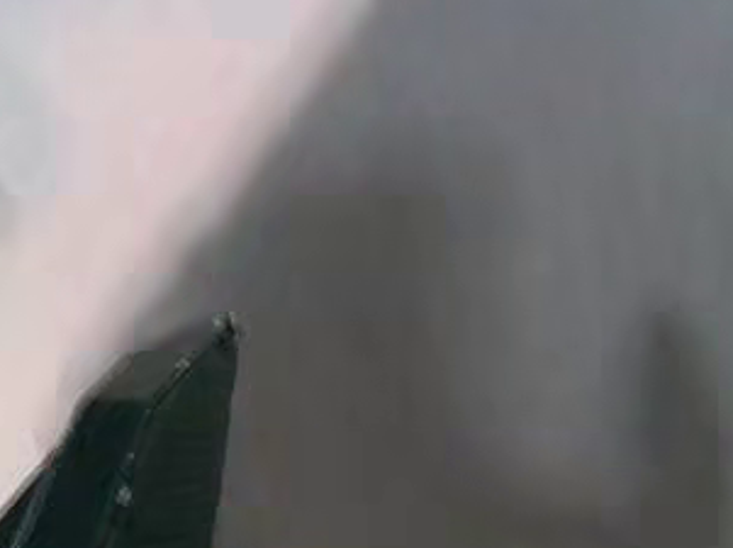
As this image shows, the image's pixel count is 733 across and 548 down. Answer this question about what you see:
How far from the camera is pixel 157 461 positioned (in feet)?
0.281

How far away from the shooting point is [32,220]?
0.361 meters

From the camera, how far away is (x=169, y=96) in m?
0.374

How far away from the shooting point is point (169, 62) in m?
0.382

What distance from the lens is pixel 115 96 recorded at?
0.380m

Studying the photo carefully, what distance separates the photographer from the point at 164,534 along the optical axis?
0.086 metres

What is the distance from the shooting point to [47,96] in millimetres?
387

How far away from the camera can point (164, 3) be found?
1.302 feet

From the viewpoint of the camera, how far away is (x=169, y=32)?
38.9cm

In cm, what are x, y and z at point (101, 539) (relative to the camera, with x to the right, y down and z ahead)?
(-1.9, 1.9, 7.6)
